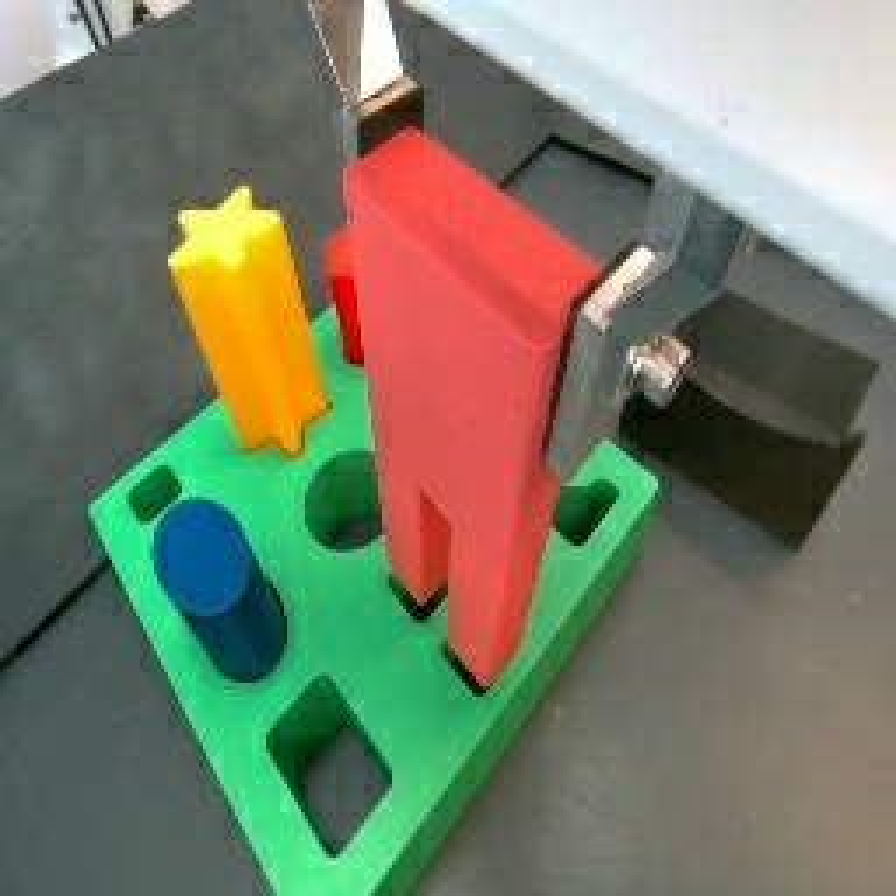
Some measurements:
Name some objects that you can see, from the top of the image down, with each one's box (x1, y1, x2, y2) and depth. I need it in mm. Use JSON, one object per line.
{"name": "red block", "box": [346, 130, 598, 686], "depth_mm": 122}
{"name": "yellow star-shaped block", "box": [168, 186, 329, 455], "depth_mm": 248}
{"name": "red block", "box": [326, 231, 364, 368], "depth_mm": 331}
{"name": "green board with holes", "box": [91, 312, 654, 896], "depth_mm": 257}
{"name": "blue cylinder", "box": [154, 500, 287, 682], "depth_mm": 229}

